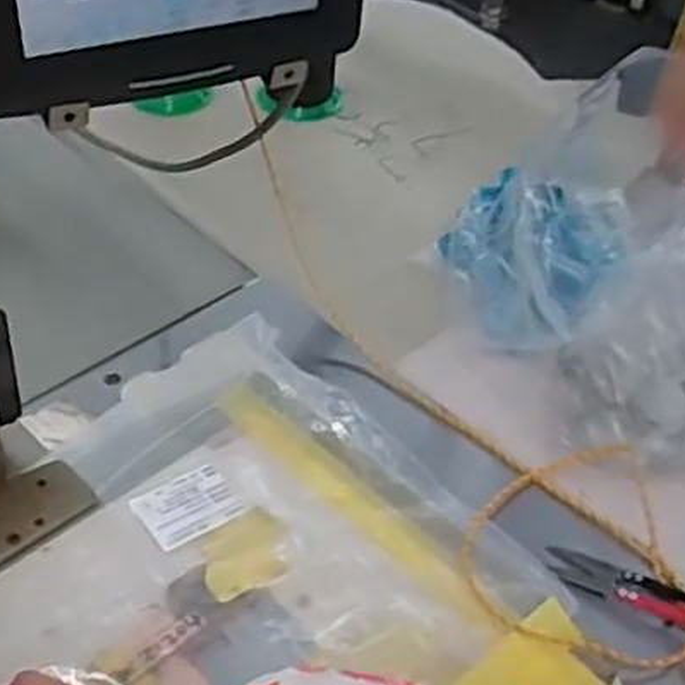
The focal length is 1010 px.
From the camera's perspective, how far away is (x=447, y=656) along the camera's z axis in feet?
1.524

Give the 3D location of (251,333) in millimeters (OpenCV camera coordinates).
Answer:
(-56, -4, 608)

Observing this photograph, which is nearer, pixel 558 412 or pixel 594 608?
pixel 594 608

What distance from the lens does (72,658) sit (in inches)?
17.72

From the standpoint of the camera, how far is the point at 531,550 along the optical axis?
522mm

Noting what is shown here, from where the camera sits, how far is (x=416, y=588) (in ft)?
1.623

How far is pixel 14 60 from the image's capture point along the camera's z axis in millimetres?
461

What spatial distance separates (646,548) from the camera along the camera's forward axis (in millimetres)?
528

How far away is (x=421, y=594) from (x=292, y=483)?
92mm

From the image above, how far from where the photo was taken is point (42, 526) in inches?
19.38

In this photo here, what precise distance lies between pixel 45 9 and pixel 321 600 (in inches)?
11.95

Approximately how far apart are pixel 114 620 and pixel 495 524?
8.00 inches

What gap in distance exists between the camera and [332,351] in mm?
614

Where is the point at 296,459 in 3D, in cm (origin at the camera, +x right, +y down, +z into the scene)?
(-2.6, 6.5, 54.5)

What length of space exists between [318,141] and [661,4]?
214.1cm

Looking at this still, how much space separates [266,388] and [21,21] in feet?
0.774

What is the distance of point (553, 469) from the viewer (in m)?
0.570

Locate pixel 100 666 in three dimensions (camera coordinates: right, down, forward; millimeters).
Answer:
(-109, 147, 440)

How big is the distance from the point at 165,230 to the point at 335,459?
22.9cm

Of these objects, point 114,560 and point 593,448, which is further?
point 593,448
